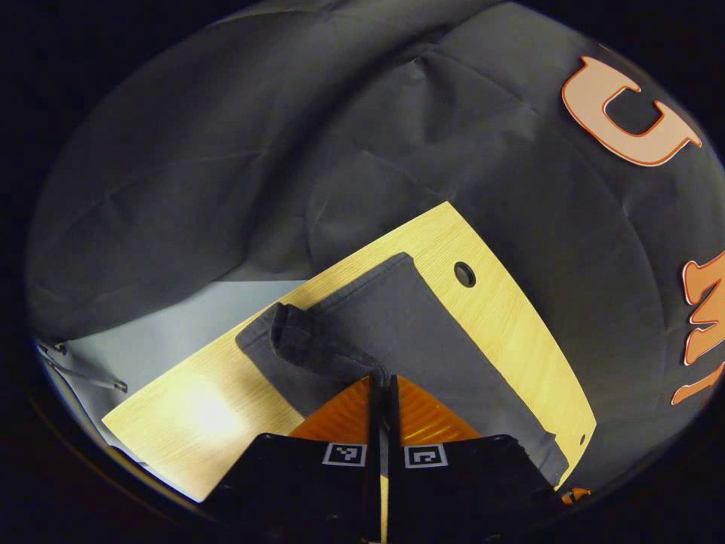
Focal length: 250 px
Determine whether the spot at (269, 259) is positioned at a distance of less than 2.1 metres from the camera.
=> yes
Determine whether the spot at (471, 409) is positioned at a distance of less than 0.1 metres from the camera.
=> no
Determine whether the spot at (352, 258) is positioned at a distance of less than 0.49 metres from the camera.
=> yes
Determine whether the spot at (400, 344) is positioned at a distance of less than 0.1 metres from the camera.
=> no
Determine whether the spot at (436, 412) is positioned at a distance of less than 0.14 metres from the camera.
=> yes
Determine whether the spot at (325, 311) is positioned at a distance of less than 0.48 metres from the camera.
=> yes
